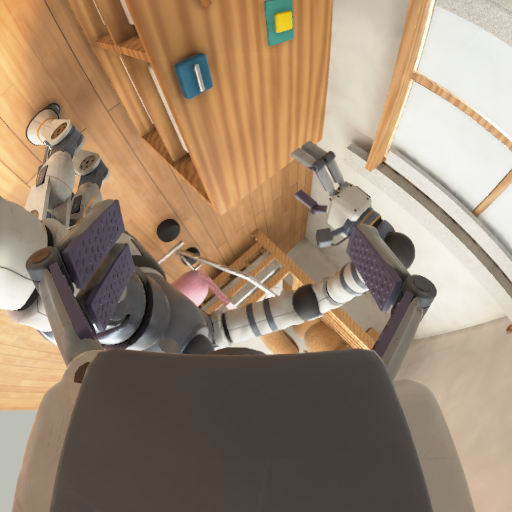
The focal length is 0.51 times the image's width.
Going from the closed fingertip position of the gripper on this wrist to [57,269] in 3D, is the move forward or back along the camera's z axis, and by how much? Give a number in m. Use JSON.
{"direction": "back", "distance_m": 0.064}

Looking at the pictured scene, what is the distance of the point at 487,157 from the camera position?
1.021 metres

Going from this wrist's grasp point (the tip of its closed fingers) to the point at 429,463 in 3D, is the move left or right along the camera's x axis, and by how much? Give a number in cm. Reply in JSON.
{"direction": "right", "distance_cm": 3.8}

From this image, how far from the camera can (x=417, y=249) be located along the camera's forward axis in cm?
227.2

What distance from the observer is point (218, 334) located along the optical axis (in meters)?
0.597

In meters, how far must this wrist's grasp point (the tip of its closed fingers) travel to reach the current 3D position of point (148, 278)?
0.227

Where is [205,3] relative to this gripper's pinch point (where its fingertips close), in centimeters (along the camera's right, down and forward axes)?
(-8.7, -46.9, 18.6)

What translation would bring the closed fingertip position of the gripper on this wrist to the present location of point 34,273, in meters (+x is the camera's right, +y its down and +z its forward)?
(-0.068, 0.016, -0.065)

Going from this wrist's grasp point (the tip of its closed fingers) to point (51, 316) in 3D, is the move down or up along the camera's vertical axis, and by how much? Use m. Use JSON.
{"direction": "down", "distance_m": 0.028}

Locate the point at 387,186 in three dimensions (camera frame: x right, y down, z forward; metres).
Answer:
(1.054, -0.557, 1.844)

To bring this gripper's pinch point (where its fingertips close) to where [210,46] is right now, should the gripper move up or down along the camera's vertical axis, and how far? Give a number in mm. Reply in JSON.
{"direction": "up", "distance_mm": 431}

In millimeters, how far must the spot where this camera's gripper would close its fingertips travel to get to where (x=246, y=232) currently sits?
2689

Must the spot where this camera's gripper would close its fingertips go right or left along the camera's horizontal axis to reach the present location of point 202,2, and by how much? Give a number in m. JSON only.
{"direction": "left", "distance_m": 0.092}

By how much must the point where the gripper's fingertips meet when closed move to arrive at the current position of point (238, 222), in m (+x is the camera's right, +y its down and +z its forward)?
(-0.163, -0.320, 2.404)

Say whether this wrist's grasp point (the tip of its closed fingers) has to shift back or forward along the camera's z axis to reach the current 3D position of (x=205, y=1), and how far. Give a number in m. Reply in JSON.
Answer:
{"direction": "forward", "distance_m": 0.182}

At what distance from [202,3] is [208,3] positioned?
1.4 cm

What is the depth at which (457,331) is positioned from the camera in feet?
7.763

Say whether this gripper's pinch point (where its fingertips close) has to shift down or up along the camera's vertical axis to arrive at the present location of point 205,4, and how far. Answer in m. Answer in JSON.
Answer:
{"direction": "up", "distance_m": 0.468}
